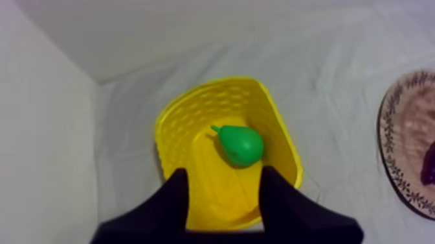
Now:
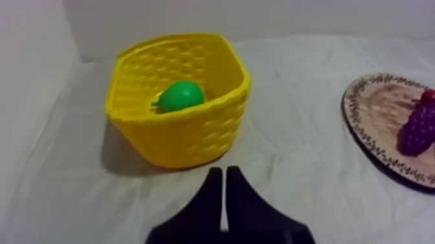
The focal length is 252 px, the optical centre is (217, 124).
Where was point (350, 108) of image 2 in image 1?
[385, 132]
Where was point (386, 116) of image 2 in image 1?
[416, 135]
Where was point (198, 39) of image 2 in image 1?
[232, 82]
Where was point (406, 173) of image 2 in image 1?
[423, 207]
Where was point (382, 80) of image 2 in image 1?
[417, 83]
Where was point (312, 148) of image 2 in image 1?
[349, 185]
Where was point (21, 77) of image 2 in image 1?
[56, 158]
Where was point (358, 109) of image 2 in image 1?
[392, 133]
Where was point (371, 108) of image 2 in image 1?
[404, 125]
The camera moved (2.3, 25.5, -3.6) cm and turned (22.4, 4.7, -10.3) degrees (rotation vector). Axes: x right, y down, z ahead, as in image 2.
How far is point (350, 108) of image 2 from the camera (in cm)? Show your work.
In image 1: (385, 132)
Lens distortion: too large to triangulate
Depth ≈ 41.4 cm
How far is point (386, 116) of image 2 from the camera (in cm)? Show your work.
In image 1: (416, 135)
Lens distortion: too large to triangulate
Depth ≈ 40.0 cm
